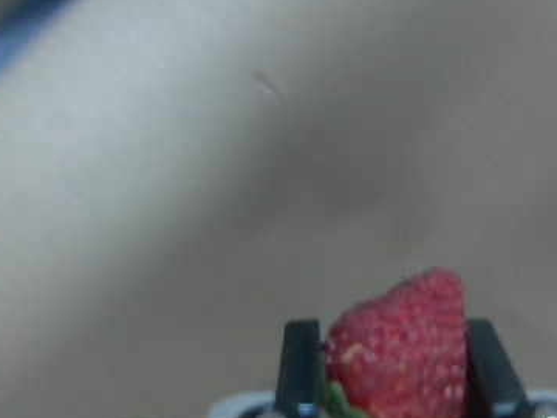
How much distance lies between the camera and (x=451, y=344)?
0.134 m

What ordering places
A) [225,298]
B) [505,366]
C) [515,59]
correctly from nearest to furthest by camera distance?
[505,366] → [515,59] → [225,298]

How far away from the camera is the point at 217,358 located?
18.1cm

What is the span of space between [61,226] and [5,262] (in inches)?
0.71

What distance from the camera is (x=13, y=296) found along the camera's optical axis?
0.190 meters

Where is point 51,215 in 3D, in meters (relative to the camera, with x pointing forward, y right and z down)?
(0.185, -0.056, 0.002)

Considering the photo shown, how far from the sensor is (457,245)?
0.541 feet

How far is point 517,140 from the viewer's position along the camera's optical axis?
158mm

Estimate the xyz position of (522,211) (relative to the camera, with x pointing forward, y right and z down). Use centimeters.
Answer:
(16.0, 5.5, 0.1)

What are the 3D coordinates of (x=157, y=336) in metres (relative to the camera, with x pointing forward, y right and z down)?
(0.183, -0.030, 0.032)

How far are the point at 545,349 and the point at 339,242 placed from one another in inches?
2.14

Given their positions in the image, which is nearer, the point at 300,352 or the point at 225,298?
the point at 300,352

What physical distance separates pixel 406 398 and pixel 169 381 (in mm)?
75

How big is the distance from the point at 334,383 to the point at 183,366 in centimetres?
6.1

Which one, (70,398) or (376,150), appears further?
(70,398)

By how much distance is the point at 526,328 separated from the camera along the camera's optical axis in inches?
6.51

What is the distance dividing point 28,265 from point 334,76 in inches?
3.58

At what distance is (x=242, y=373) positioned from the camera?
18.1cm

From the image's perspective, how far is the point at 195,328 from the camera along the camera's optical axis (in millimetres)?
181

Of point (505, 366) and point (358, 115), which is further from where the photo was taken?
point (358, 115)

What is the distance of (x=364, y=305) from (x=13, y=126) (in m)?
0.099

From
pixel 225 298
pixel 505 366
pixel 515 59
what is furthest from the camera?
pixel 225 298

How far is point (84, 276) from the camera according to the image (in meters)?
0.185
